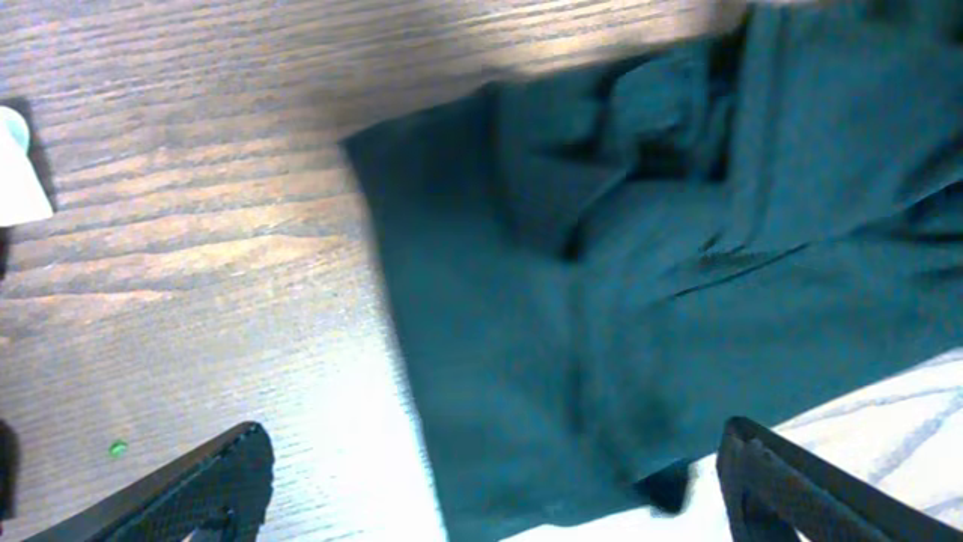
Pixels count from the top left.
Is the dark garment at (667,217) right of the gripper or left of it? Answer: Right.
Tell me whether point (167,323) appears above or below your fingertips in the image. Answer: Above.
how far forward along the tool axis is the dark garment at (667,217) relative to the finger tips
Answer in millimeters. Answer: 162 mm.
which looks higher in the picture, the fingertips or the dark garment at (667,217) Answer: The dark garment at (667,217).
